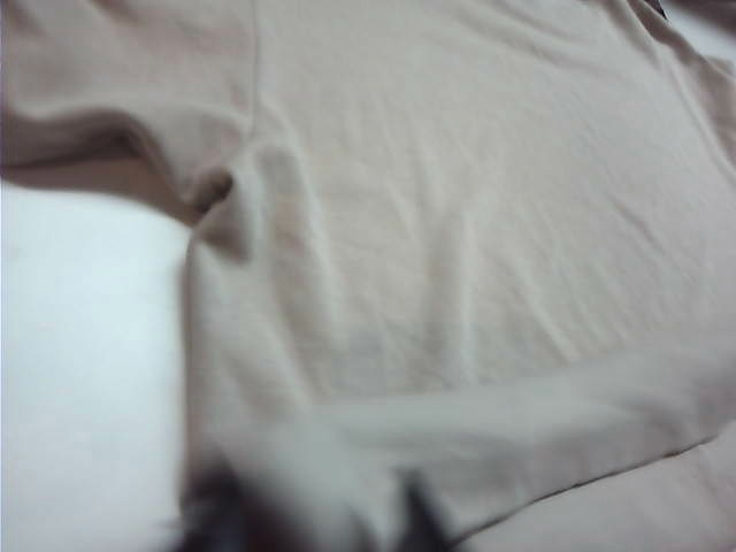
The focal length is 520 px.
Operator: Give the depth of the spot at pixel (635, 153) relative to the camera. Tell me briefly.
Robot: Approximately 38.2 cm.
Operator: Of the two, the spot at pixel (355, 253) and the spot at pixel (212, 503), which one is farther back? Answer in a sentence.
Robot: I think the spot at pixel (355, 253).
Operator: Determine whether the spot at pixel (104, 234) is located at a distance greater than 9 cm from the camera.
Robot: Yep
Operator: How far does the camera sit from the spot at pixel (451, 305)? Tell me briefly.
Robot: Around 23.8 cm.
